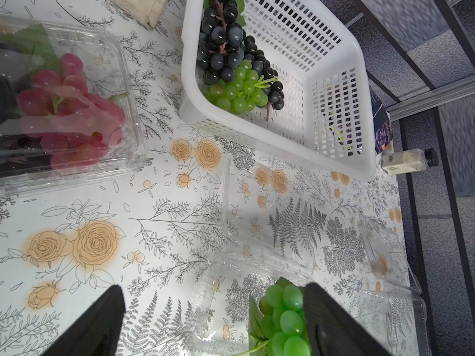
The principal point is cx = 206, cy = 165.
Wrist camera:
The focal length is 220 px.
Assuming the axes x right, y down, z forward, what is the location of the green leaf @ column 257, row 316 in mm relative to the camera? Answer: (48, 145, 231)
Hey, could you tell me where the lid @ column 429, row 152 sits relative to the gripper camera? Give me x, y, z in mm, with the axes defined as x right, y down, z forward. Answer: (525, -32, 536)
